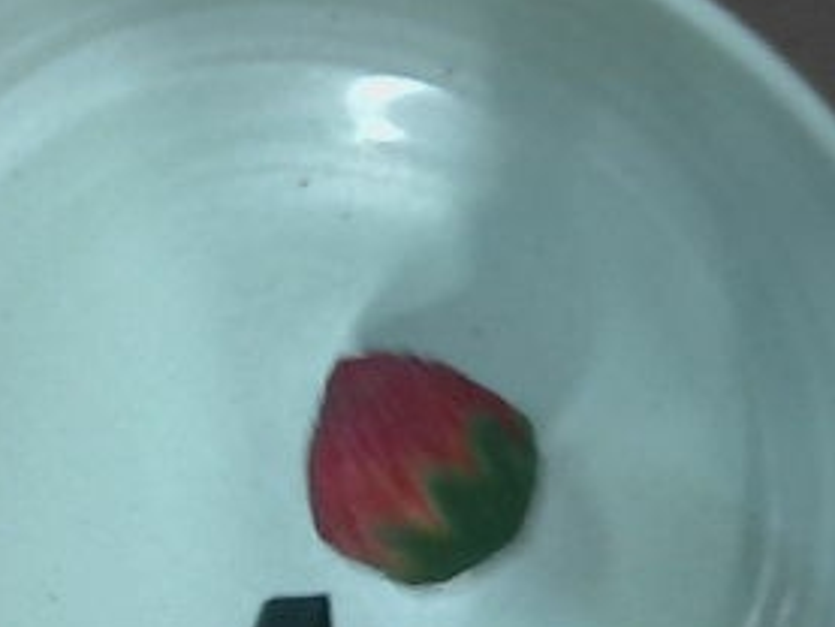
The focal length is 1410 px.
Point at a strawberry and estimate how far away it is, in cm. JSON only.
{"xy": [423, 459], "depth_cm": 19.5}
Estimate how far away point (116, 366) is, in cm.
21.3
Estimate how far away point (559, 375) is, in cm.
20.2
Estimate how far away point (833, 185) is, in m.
0.173
